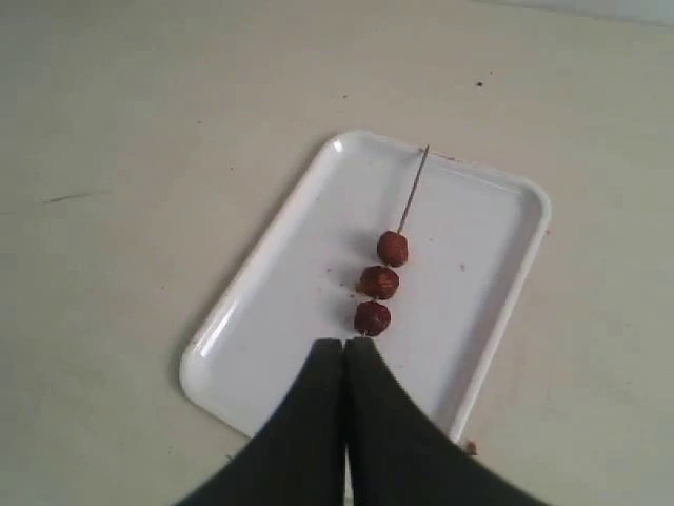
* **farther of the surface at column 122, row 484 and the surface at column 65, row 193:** The surface at column 65, row 193
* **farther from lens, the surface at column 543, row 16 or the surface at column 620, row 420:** The surface at column 543, row 16
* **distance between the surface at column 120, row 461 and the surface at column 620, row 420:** 32.4 cm
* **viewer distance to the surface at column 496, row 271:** 37.9 cm
